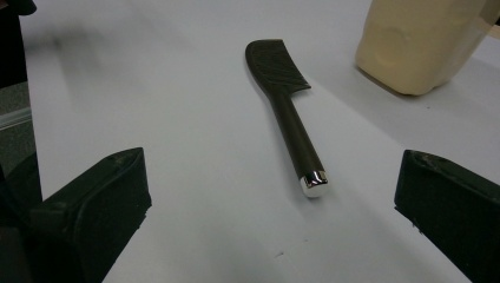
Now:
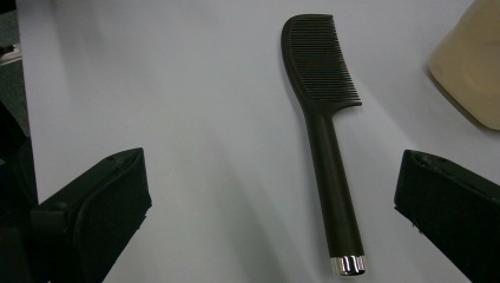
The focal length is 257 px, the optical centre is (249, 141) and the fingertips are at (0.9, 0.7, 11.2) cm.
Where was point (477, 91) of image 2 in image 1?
[387, 67]
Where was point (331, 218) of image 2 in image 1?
[296, 153]
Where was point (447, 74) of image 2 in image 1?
[367, 61]
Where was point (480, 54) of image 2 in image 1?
[381, 40]
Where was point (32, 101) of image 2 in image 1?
[36, 110]
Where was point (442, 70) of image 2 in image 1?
[363, 59]
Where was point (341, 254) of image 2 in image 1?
[306, 172]
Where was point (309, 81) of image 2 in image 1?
[269, 75]
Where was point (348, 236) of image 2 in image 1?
[310, 160]
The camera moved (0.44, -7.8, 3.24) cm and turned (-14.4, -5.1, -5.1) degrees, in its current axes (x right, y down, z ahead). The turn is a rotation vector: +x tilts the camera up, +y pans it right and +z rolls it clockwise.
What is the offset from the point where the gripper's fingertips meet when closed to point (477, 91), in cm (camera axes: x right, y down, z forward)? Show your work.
Same point in image 1: (387, 67)
Lens distortion: small
Corrected for the turn = (387, 67) rotated by (14.4, 5.1, 5.1) degrees = (446, -1)
Shift in y = -1 - 91 = -92 px
Pixels from centre = -1 - 141 = -142 px
Depth = (focal length * move down - pixels from centre * move ahead) / shift = (257 * (-7.8) - (-142) * 3.24) / (-92) = (-2004.6 - (-460.08)) / (-92) = -1544.52 / (-92) = 16.8 cm
Right of the camera = (x - centre x) * depth / focal length = (477 - 249) * 16.8 / 257 = 14.9 cm
Down from the camera = (y - centre y) * depth / focal length = (91 - 141) * 16.8 / 257 = -3.3 cm
Offset = (right, down, depth) - fingertips = (14.9, -3.3, 16.8) - (0.9, 0.7, 11.2) = (14.0, -4.0, 5.6) cm
Would closing now pinch that exact spot? no
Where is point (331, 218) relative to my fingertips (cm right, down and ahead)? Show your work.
Same point in image 1: (296, 153)
Lens distortion: small
Corrected for the turn = (296, 153) rotated by (14.4, 5.1, 5.1) degrees = (323, 93)
Shift in y = 93 - 218 = -125 px
Pixels from centre = 93 - 141 = -48 px
Depth = (focal length * move down - pixels from centre * move ahead) / shift = (257 * (-7.8) - (-48) * 3.24) / (-125) = (-2004.6 - (-155.52)) / (-125) = -1849.08 / (-125) = 14.8 cm
Right of the camera = (x - centre x) * depth / focal length = (331 - 249) * 14.8 / 257 = 4.7 cm
Down from the camera = (y - centre y) * depth / focal length = (218 - 141) * 14.8 / 257 = 4.4 cm
Offset = (right, down, depth) - fingertips = (4.7, 4.4, 14.8) - (0.9, 0.7, 11.2) = (3.8, 3.7, 3.6) cm
Would closing now pinch that exact spot? no
